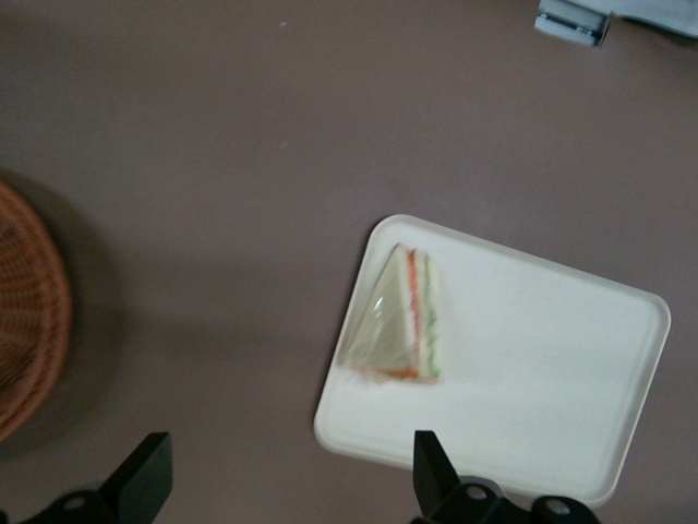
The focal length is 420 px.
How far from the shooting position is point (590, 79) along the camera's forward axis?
48.2 cm

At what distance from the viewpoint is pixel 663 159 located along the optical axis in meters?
0.499

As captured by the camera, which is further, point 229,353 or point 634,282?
point 634,282

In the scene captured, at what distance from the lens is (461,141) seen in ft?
1.531

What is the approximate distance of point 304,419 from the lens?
1.503ft

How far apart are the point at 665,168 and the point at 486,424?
369 mm

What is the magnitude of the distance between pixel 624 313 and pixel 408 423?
28.8cm

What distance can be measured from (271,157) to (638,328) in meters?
0.471

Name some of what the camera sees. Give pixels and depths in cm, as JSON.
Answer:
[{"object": "tray", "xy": [534, 372], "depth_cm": 48.9}]

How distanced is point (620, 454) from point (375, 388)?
31.5 cm

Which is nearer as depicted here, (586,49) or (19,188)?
(19,188)

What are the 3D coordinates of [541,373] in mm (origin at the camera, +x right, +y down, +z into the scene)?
(221, 123, 490)

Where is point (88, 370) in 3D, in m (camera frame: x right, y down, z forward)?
(-0.267, 0.104, 0.427)

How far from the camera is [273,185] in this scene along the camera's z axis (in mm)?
443

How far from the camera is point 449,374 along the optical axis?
476 mm

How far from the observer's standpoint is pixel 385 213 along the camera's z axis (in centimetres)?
46.0

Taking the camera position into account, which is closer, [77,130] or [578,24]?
[77,130]

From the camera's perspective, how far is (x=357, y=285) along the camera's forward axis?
0.456m
